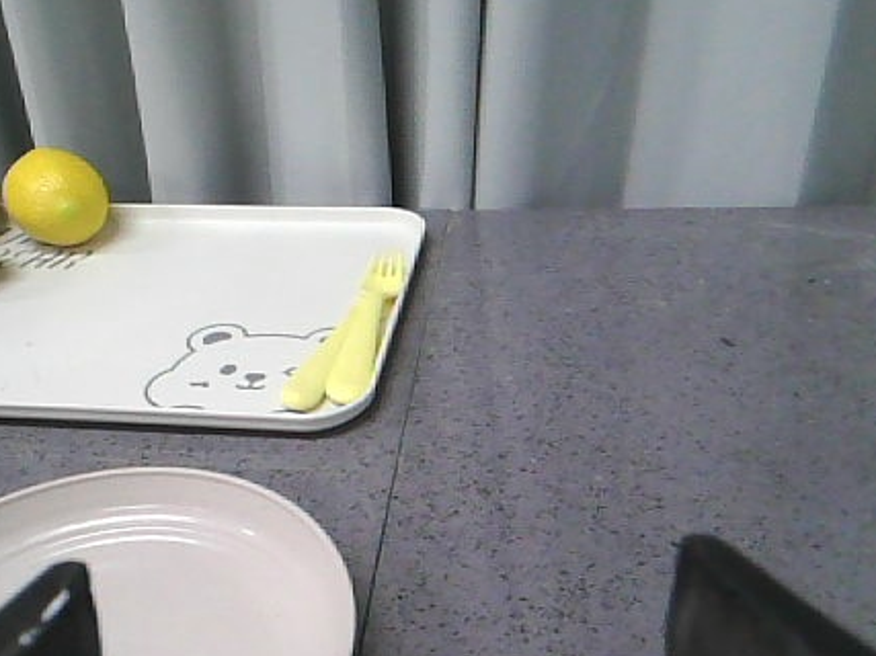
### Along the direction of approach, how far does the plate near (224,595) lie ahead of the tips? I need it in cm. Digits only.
25

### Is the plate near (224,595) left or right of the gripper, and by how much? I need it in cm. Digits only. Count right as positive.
-7

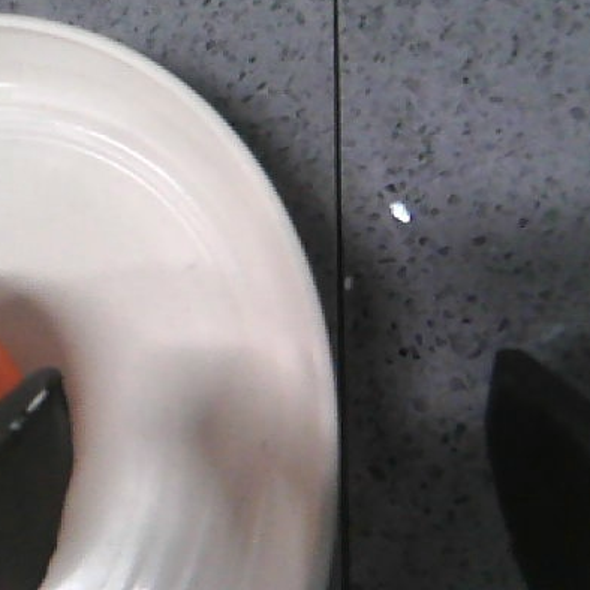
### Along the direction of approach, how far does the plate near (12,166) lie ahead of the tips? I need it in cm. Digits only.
8

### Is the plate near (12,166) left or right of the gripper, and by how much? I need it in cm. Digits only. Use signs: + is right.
-7

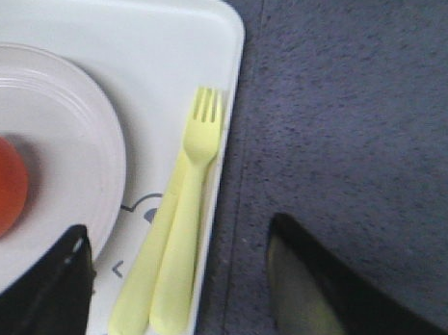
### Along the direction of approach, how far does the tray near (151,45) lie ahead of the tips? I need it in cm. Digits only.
26

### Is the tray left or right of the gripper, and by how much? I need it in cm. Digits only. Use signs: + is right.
-2

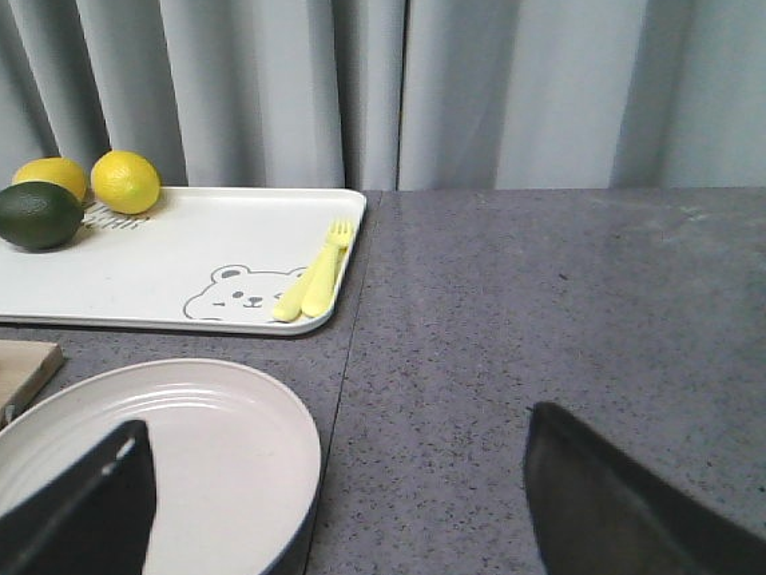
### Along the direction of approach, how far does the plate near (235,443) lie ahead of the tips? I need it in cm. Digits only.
25

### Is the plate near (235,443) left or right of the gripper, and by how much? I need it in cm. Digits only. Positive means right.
-6

